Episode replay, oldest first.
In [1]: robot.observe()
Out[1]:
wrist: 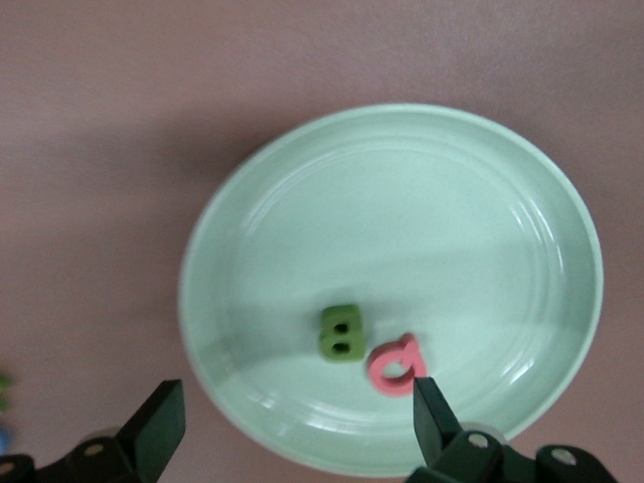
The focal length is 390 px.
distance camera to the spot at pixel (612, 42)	168 millimetres
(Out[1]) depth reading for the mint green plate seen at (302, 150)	171 millimetres
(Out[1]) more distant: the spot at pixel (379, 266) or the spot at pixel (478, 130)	the spot at pixel (379, 266)
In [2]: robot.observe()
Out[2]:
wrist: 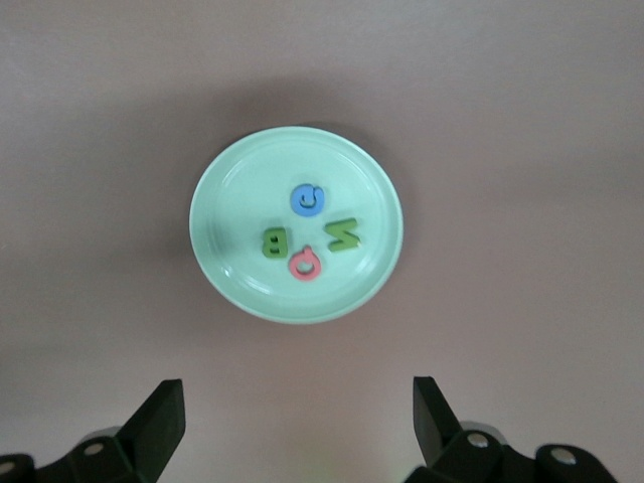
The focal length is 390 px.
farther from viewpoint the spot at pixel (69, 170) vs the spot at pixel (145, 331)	the spot at pixel (145, 331)
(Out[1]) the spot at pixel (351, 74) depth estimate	175 millimetres
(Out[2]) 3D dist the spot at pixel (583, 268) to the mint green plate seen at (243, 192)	364 millimetres
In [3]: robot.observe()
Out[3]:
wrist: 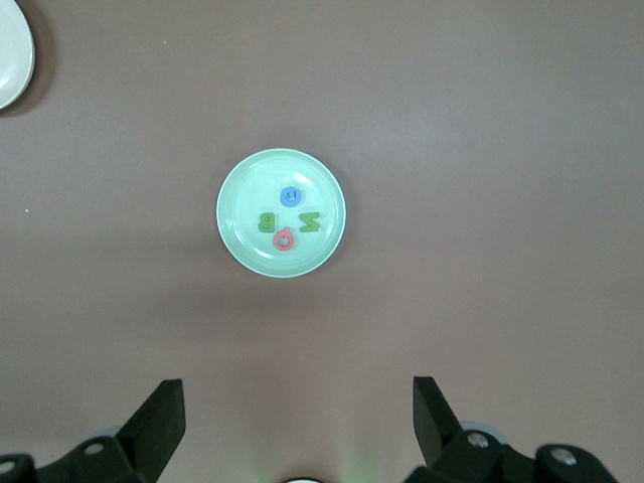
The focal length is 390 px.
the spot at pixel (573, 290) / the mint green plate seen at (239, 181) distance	568 millimetres
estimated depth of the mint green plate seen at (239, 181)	606 millimetres
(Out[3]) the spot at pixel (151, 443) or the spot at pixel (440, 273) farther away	the spot at pixel (440, 273)
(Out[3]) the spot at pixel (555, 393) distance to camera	663 millimetres
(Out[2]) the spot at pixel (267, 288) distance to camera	408 millimetres
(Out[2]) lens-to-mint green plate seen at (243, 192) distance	371 millimetres
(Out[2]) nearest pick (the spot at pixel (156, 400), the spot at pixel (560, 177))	the spot at pixel (156, 400)
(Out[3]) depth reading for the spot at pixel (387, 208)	619 millimetres
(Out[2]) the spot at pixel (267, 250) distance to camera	391 millimetres
